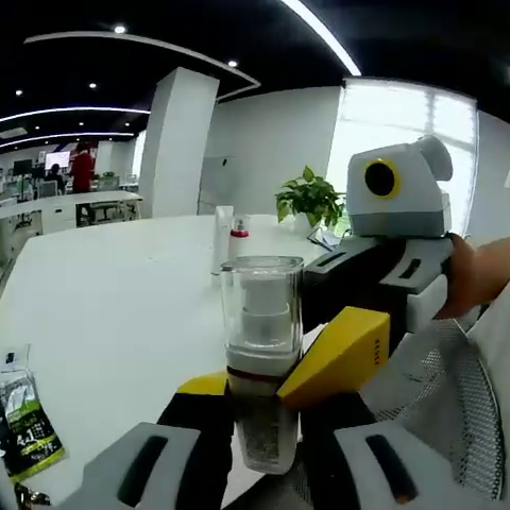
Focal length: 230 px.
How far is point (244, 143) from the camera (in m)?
3.052
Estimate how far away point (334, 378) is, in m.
0.068
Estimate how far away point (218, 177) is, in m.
3.458
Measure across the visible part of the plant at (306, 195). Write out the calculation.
True size ≈ 31.3 cm
Edge pixels: (281, 192), (337, 200)
Size in the image = √((337 - 281)² + (200 - 192)²) = 57 px
